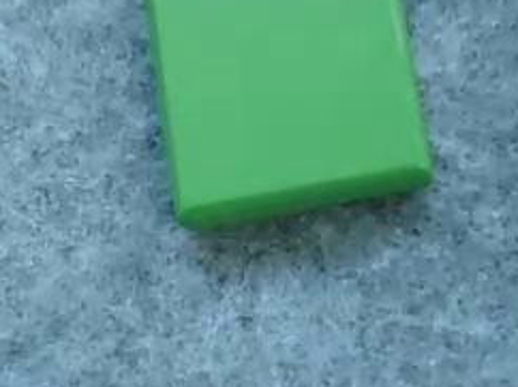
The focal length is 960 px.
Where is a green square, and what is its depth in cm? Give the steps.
Position in the image: (292, 112)
Endpoints: (163, 103), (412, 58)
Span in the image = √((412 − 163)² + (103 − 58)²) = 253 px
Real span ≈ 3.4 cm
Distance = focal length × real span / span in the image = 960 × 3.4 / 253 = 12.9 cm
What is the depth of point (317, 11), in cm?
12.9
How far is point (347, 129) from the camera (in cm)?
12.7
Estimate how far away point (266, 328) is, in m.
0.135
